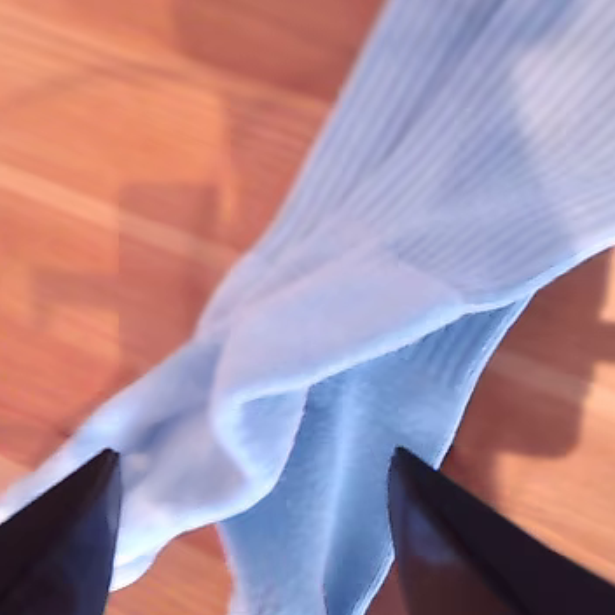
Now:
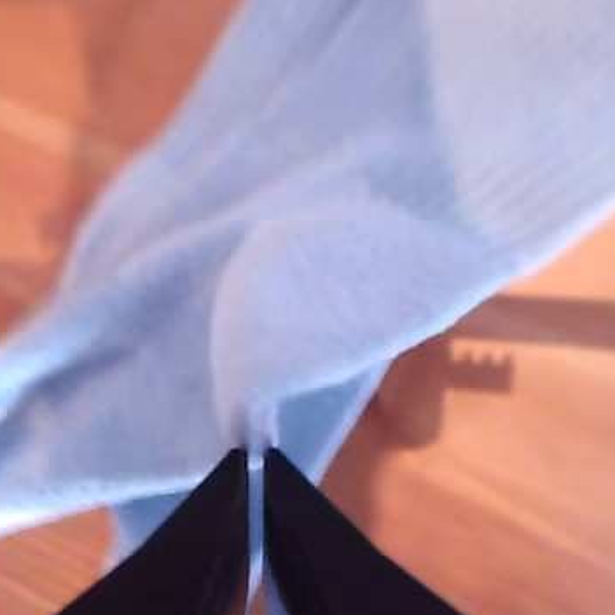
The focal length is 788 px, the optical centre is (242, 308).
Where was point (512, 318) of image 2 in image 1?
[572, 376]
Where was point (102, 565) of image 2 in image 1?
[224, 610]
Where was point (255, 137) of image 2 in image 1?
[339, 234]
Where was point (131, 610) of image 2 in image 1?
on the gripper
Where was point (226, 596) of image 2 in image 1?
on the gripper
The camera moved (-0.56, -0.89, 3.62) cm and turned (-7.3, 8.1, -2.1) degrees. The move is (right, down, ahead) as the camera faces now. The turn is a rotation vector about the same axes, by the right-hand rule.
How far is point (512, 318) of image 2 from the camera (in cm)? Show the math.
Match in image 1: (572, 376)
Lens distortion: small
With the camera's turn undone = (572, 376) rotated by (7.3, -8.1, 2.1) degrees = (446, 284)
Disparity in x = 446 − 512 = -66 px
Pixels from centre = 446 − 242 = 204 px
Depth = (focal length × move right − pixels from centre × move ahead) ÷ disparity = (788 × (-0.56) − 204 × 3.62) ÷ (-66) = (-441.28 − 738.48) ÷ (-66) = -1179.76 ÷ (-66) = 17.9 cm
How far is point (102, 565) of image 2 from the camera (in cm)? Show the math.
Match in image 1: (224, 610)
Lens distortion: small
With the camera's turn undone = (224, 610) rotated by (7.3, -8.1, 2.1) degrees = (105, 500)
Disparity in y = 500 − 565 = -65 px
Pixels from centre = 500 − 308 = 192 px
Depth = (focal length × move down − pixels from centre × move ahead) ÷ disparity = (788 × (-0.89) − 192 × 3.62) ÷ (-65) = (-701.32 − 695.04) ÷ (-65) = -1396.36 ÷ (-65) = 21.5 cm
